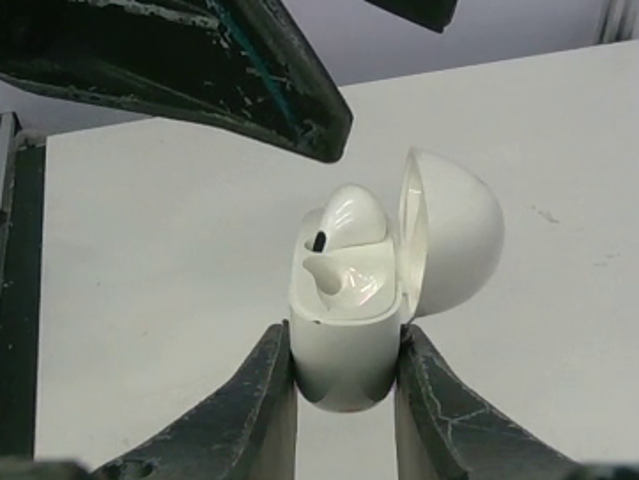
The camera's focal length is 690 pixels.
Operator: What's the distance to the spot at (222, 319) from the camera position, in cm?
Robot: Close to 53.1 centimeters.
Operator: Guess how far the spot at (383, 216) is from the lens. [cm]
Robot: Estimated at 13.8 centimeters.
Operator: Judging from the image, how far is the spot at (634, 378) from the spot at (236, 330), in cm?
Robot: Around 29.0 centimeters.
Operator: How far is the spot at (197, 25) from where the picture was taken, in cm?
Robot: Roughly 14.0 centimeters.
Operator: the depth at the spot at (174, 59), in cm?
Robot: About 14.7 centimeters from the camera.
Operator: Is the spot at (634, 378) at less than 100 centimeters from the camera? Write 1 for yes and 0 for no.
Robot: 1
